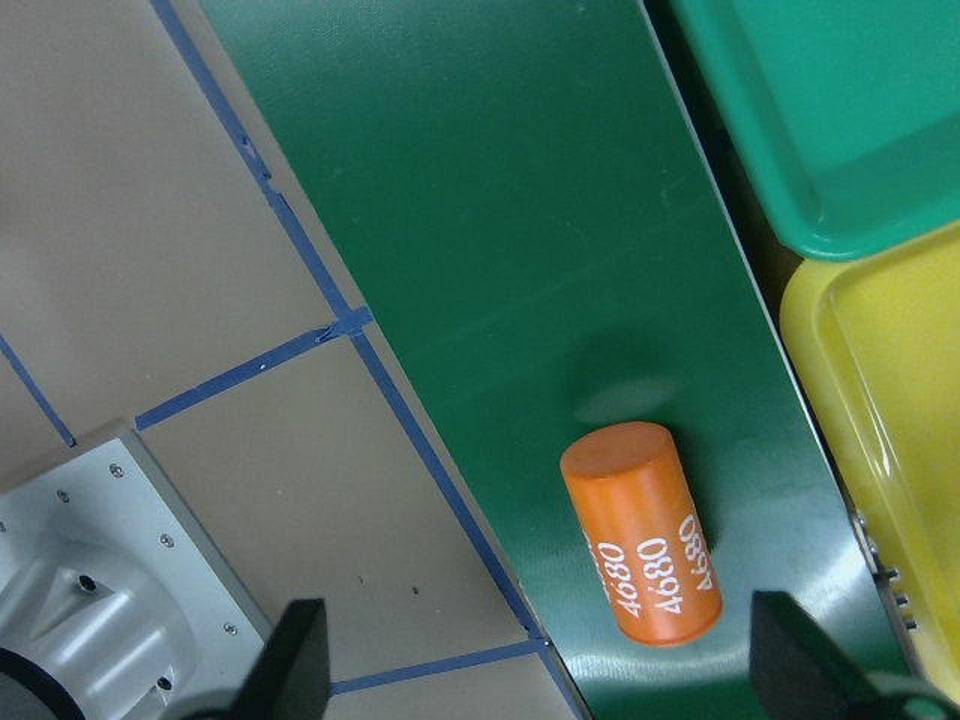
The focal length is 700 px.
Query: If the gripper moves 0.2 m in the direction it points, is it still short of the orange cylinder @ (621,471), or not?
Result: no
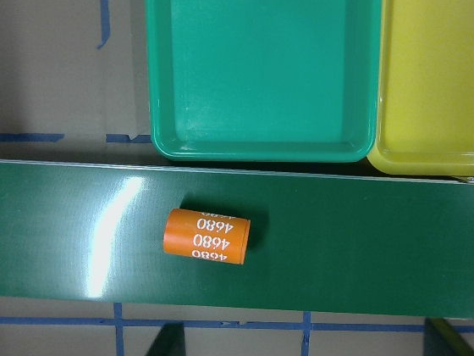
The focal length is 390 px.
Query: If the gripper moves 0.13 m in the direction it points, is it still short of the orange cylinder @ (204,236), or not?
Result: yes
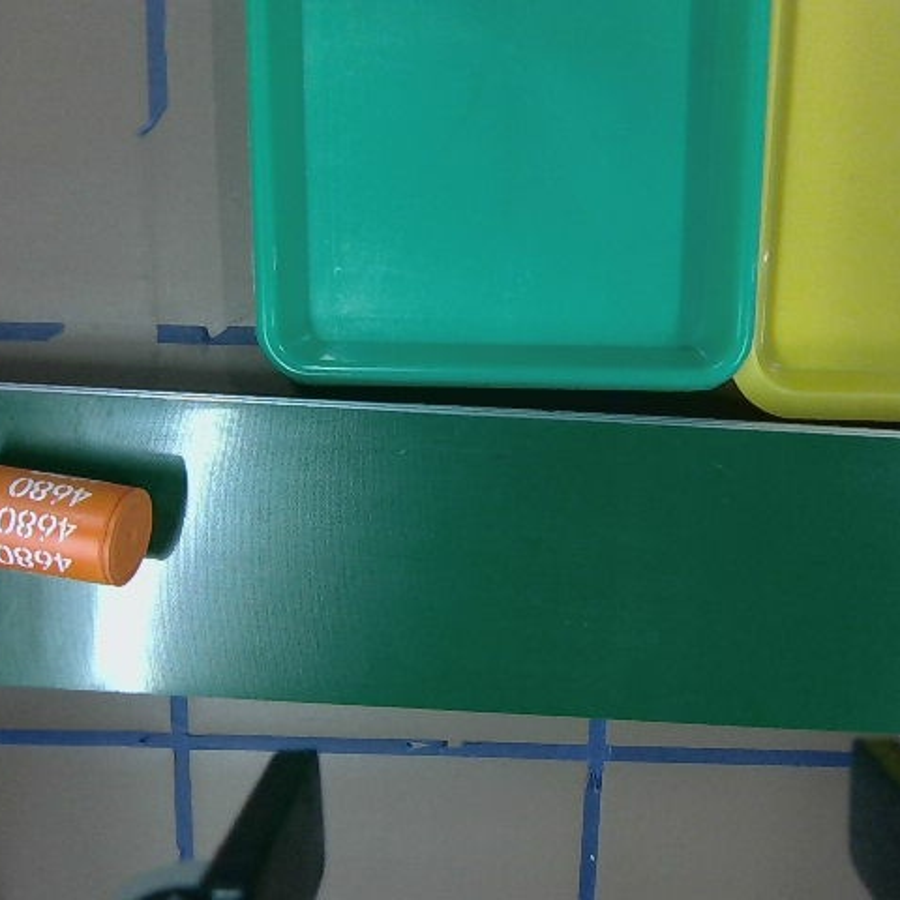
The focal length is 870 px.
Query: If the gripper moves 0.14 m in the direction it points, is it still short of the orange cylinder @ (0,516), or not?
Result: yes
